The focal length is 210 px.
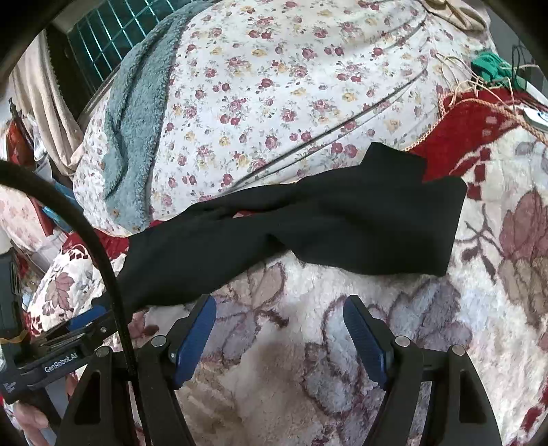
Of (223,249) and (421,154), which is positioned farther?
(421,154)

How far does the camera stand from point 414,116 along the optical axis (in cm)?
27.1

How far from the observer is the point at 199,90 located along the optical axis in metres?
0.374

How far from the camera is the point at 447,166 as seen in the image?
23.1 cm

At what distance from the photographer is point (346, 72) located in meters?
0.300

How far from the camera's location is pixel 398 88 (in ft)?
0.856

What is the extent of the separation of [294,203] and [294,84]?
0.277 metres

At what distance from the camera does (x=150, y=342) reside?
71 mm

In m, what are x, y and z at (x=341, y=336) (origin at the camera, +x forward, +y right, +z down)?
(0.143, 0.050, 0.070)

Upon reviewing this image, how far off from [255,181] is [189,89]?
29.6cm

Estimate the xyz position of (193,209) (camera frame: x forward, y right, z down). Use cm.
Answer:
(42.3, -17.5, -7.3)

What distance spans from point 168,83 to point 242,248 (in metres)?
0.488

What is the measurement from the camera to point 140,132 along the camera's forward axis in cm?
43.1

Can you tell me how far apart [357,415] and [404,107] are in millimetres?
437

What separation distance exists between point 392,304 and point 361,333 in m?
0.079

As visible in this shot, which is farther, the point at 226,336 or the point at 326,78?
the point at 326,78

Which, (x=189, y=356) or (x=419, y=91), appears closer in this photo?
(x=189, y=356)

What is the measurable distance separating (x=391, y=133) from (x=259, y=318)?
0.367m

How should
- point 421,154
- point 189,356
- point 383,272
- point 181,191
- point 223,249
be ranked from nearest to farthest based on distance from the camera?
point 189,356, point 383,272, point 223,249, point 421,154, point 181,191

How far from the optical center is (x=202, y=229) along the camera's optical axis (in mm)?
291

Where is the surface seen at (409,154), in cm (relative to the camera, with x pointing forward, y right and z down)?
(28.2, 22.7, -15.2)

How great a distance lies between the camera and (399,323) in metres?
0.130

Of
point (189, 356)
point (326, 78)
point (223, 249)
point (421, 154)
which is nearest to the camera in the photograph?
point (189, 356)
